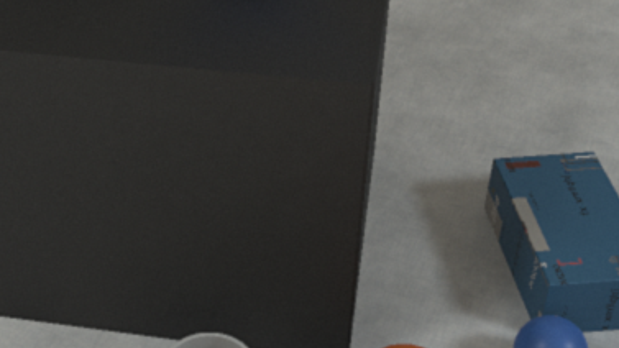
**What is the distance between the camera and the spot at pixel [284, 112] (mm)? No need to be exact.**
802 mm.

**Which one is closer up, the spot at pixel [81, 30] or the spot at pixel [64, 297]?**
The spot at pixel [81, 30].

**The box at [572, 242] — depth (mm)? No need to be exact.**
990 mm.

